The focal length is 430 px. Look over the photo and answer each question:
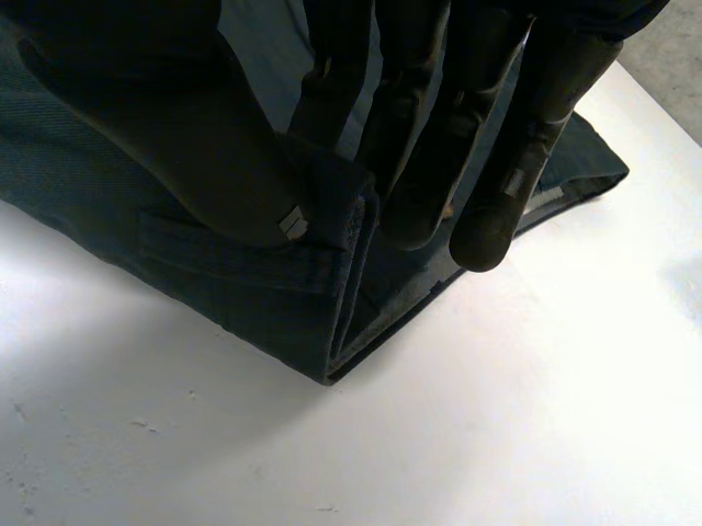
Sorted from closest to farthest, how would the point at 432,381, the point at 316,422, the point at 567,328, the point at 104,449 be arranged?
1. the point at 104,449
2. the point at 316,422
3. the point at 432,381
4. the point at 567,328

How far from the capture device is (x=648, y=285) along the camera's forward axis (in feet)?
1.01

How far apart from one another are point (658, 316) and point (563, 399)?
13.8 centimetres

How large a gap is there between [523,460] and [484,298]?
0.253ft

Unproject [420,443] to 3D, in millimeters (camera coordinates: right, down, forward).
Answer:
(28, 70, 165)

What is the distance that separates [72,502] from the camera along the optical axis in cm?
11.2

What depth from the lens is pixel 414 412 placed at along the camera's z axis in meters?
0.17

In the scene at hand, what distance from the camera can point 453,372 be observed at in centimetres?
19.0

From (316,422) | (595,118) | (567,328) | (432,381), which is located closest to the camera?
(316,422)

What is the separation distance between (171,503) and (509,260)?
204 millimetres

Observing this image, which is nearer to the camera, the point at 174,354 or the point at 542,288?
the point at 174,354

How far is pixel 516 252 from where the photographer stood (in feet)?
0.84

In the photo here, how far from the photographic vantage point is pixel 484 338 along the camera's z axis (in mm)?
208

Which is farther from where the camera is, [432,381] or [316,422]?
[432,381]

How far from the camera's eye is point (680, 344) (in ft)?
0.94

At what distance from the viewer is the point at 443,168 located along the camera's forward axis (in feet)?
0.40

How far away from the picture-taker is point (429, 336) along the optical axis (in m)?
0.19

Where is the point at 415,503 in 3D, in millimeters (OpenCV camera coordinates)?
(24, 86, 152)

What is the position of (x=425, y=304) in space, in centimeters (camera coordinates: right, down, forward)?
(3.6, 2.1, 20.3)

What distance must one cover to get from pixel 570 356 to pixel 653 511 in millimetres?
76

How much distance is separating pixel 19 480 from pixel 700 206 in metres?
0.58

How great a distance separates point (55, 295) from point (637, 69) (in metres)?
0.76

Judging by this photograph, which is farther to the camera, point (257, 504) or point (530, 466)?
point (530, 466)
